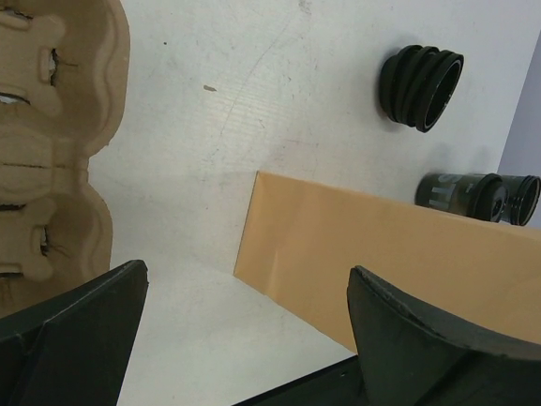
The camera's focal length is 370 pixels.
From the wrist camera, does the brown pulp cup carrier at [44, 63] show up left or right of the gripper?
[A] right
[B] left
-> [B]
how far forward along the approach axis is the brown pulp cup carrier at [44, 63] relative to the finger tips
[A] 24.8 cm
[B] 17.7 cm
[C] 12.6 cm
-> [C]
